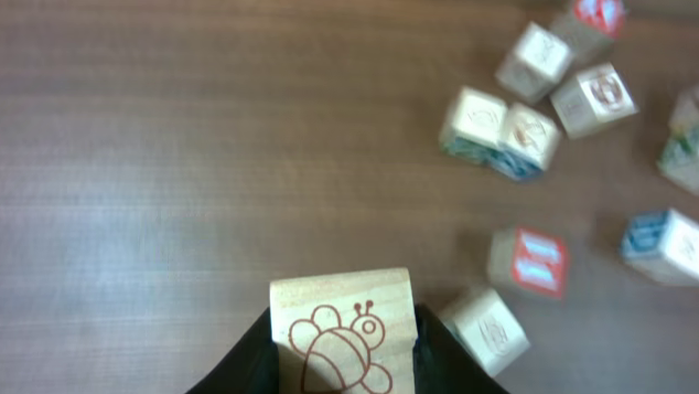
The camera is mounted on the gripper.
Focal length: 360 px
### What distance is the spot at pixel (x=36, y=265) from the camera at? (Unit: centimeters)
21.6 cm

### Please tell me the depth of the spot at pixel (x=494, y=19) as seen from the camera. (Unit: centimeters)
28.0 cm

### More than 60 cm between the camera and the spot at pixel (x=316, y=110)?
Nope

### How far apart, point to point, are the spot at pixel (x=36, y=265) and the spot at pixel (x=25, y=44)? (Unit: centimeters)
15.6 cm

